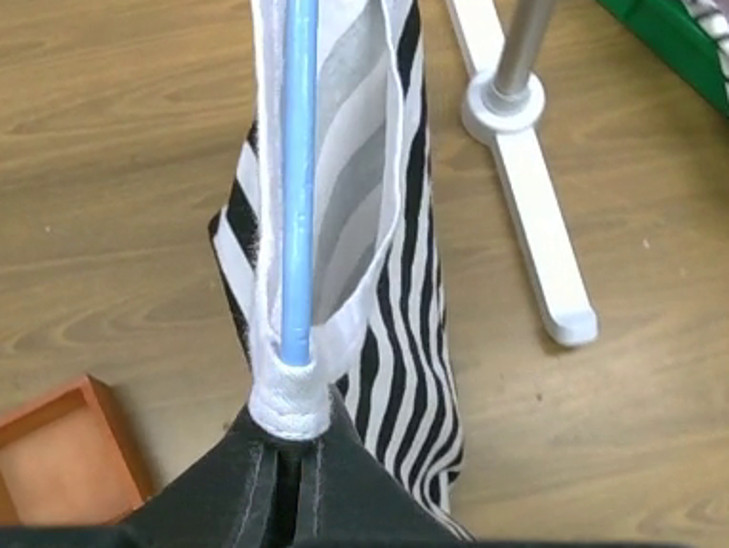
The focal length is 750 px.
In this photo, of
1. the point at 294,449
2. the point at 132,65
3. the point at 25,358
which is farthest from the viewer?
the point at 132,65

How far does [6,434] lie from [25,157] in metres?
0.212

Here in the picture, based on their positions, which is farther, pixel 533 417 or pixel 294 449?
pixel 533 417

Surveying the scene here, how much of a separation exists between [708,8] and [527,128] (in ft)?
0.459

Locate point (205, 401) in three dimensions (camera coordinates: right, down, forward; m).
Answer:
(-0.110, 0.088, 0.506)

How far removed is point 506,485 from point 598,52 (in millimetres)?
343

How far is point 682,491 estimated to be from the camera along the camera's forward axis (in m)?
0.500

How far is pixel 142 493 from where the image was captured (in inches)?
17.54

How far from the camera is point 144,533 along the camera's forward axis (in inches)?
2.92

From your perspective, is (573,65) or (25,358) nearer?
(25,358)

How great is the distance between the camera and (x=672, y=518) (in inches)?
19.48

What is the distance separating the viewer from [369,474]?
9.5 centimetres

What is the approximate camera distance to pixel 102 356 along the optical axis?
51.3 centimetres

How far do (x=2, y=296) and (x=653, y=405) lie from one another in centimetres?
46.4

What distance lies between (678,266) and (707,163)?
8.8 centimetres

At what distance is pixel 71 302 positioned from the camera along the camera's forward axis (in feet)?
1.718

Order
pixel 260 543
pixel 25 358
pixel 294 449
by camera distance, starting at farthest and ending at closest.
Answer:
pixel 25 358 > pixel 294 449 > pixel 260 543

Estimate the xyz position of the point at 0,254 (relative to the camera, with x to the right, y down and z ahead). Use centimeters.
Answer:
(-26.5, -1.4, 53.2)

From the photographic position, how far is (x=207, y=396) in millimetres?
507

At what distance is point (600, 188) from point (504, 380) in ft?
0.541

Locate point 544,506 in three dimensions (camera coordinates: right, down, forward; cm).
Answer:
(11.9, 15.5, 49.4)

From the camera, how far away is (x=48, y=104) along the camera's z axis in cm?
57.0

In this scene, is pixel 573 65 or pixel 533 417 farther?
pixel 573 65
